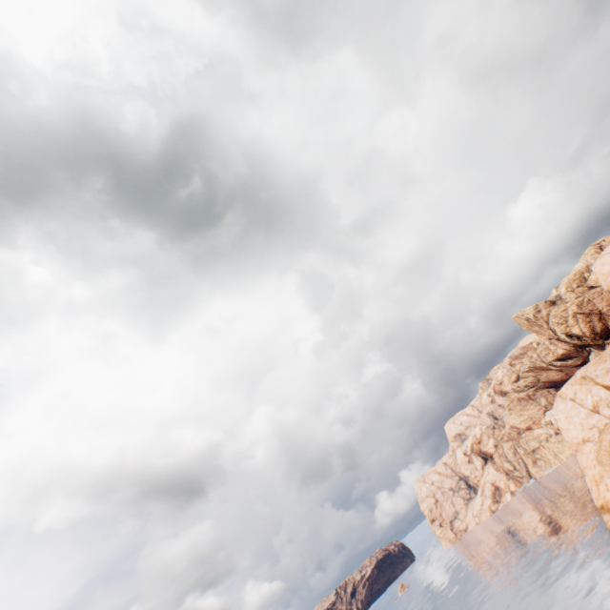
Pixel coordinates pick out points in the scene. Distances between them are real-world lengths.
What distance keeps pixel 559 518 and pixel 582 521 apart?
12.1 meters

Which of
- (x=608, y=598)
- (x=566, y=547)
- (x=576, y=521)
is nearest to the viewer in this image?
(x=608, y=598)

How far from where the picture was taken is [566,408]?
42.6 m

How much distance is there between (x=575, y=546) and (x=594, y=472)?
32.1 meters

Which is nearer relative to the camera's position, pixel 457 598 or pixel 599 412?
pixel 599 412

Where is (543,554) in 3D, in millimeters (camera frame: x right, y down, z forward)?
(49219, 51381, 62875)

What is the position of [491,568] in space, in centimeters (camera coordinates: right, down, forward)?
(4746, 6713, 7769)

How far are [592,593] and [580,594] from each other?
2335 mm

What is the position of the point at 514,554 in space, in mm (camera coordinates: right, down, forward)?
(51059, 60829, 74438)

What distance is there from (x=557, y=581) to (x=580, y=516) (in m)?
22.0

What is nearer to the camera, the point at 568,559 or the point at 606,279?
the point at 606,279

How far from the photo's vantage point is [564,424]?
42562 mm

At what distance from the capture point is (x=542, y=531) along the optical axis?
73312mm

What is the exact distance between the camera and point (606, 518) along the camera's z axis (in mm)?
36750

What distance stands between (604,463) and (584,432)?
396cm

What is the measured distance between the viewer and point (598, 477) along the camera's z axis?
38000mm

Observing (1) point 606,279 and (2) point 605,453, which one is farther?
(1) point 606,279

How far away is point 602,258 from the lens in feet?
143

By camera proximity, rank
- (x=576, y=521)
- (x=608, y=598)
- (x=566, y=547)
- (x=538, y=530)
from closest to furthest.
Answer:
(x=608, y=598) < (x=566, y=547) < (x=576, y=521) < (x=538, y=530)

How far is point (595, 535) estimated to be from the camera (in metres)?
54.3

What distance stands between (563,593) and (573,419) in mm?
29464

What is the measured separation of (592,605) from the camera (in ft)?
132

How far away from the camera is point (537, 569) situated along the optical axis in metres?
59.6
